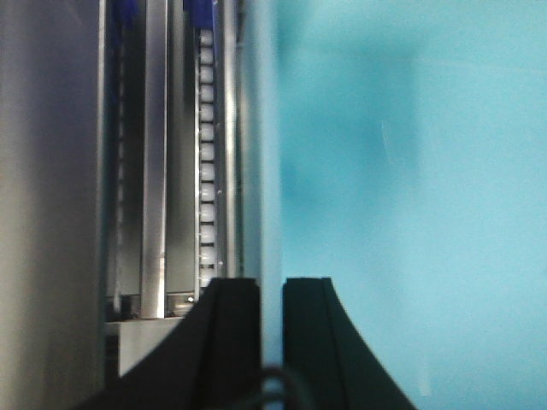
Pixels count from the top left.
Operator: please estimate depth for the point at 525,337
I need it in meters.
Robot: 0.204
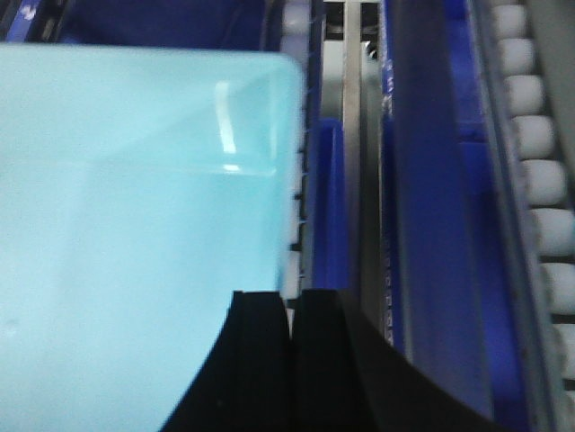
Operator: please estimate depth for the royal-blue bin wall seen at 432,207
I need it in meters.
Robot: 0.270
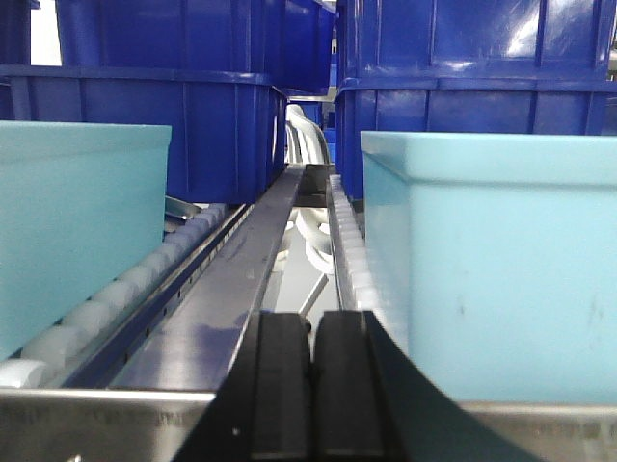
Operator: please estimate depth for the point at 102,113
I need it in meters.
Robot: 0.608
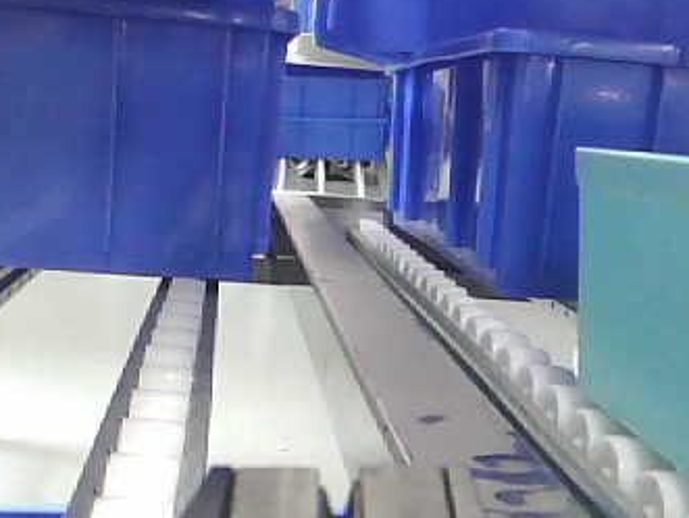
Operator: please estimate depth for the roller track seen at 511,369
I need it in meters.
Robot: 0.485
